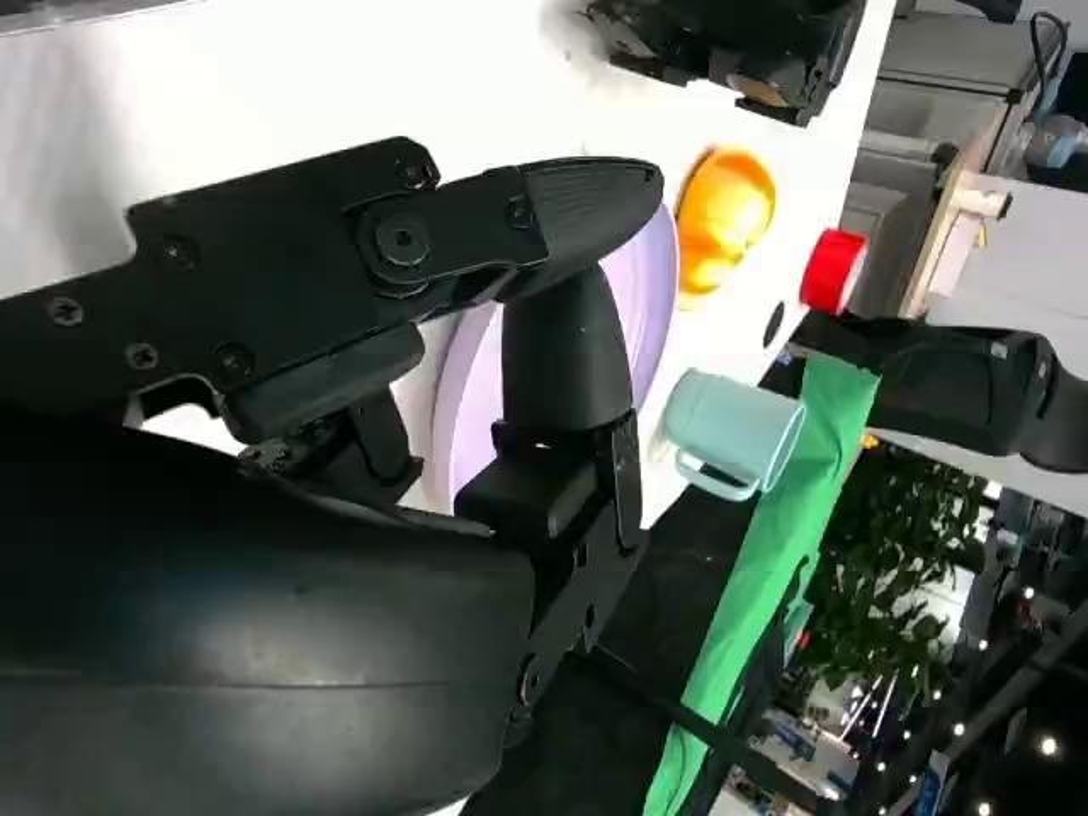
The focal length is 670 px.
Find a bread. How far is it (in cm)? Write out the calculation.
Position in the image: (723, 213)
Edges: (725, 147), (725, 279)
Span in the image = 279 - 147 = 132 px
Real span ≈ 8.1 cm
Depth = focal length × real span / span in the image = 670 × 8.1 / 132 = 41.1 cm
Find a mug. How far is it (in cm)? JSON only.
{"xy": [730, 436], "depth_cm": 52.9}
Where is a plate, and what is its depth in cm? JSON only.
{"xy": [655, 330], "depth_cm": 40.6}
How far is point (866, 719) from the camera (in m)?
4.449
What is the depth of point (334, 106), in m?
0.190
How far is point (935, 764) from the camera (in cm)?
473.1
